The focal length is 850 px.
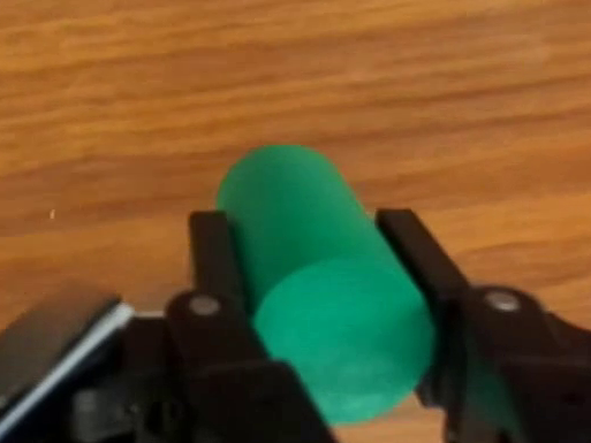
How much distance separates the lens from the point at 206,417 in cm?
9.7

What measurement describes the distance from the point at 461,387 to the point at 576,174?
5.38 inches

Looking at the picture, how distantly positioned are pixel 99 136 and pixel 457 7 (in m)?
0.104

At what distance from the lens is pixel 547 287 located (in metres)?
0.263

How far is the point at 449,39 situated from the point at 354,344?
0.123 metres

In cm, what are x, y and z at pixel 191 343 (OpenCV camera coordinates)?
(-1.4, 1.7, 11.6)

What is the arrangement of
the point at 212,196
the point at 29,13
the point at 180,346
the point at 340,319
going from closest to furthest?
the point at 180,346 → the point at 340,319 → the point at 29,13 → the point at 212,196

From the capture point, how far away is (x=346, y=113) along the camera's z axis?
0.239 m

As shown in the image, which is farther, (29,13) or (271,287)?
(29,13)

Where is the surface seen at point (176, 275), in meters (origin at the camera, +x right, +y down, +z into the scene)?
(-0.035, 0.016, 0.248)

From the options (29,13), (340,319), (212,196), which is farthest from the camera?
(212,196)

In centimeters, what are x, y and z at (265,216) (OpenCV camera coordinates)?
(-0.6, -0.1, 15.4)

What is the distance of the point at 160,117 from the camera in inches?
9.15

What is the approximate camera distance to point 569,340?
0.439 feet

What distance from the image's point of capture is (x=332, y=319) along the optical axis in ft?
0.452

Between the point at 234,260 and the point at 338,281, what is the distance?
0.060ft

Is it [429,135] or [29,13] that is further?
[429,135]

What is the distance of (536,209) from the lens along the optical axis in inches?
10.01

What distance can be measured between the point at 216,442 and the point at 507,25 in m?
0.175

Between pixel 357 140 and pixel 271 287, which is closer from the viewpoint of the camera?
pixel 271 287

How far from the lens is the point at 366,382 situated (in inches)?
5.50

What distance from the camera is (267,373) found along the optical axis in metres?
0.104
